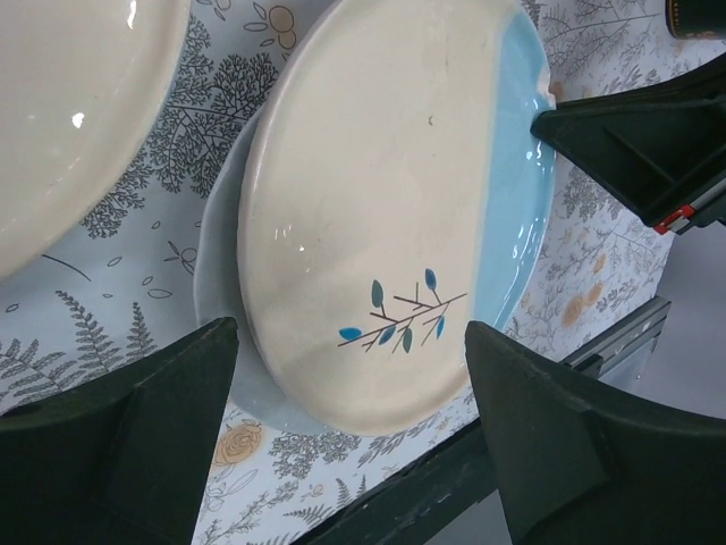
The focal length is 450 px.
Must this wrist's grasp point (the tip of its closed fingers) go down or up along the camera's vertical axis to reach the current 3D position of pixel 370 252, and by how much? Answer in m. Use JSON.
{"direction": "up", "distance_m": 0.028}

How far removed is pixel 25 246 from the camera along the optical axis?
12.1 cm

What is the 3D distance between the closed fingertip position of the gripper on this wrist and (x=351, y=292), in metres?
0.038

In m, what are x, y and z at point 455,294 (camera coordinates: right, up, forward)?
(0.055, -0.010, 0.240)

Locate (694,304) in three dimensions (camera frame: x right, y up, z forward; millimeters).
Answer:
(483, -40, 624)

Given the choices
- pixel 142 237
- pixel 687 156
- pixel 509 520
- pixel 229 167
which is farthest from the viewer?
pixel 687 156

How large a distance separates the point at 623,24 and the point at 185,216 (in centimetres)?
34.3

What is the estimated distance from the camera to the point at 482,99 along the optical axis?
0.207m

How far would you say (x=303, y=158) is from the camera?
15.2cm

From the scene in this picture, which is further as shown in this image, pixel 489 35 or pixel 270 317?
pixel 489 35

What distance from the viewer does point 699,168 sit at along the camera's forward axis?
0.749 ft

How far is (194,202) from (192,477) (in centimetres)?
11.3

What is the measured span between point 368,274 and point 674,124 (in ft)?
0.597

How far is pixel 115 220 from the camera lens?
170 mm

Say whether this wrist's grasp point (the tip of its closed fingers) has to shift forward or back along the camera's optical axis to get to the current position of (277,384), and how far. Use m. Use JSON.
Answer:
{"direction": "forward", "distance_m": 0.034}

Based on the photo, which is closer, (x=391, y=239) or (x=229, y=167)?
(x=229, y=167)

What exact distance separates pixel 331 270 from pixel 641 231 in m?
0.462

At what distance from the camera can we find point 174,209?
0.182 metres

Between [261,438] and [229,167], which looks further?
[261,438]

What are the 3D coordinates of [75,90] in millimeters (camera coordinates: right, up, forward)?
(-74, 49, 116)

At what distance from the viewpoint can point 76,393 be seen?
0.086m

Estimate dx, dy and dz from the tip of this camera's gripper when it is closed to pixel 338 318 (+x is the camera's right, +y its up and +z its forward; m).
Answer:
(-0.005, 0.001, 0.034)

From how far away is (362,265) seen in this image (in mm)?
186

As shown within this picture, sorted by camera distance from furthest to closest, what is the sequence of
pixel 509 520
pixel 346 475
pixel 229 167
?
1. pixel 346 475
2. pixel 229 167
3. pixel 509 520

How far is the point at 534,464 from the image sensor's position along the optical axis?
0.309 feet

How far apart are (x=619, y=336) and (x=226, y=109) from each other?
0.583m

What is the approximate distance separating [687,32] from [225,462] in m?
0.473
